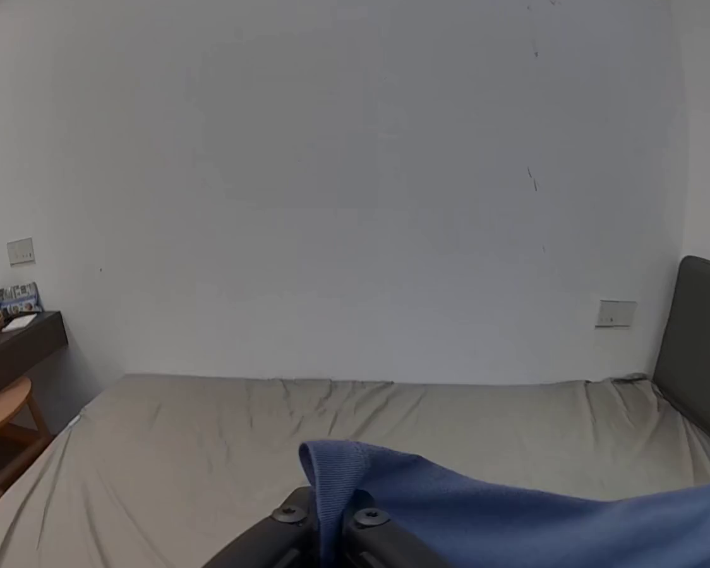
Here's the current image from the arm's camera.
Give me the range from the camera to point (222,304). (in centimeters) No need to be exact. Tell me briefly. Point (222,304) lies at roughly 105 centimeters from the camera.
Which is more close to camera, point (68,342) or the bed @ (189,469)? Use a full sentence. Point (68,342) and the bed @ (189,469) differ in depth, and the closer of them is the bed @ (189,469).
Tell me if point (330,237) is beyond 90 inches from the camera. no
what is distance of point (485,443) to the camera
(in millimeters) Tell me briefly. Point (485,443) appears at a camera distance of 806 millimeters.
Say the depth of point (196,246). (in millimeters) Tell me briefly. The camera is separated from point (196,246) by 1005 millimeters.
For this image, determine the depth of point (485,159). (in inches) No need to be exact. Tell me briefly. The depth of point (485,159) is 37 inches.
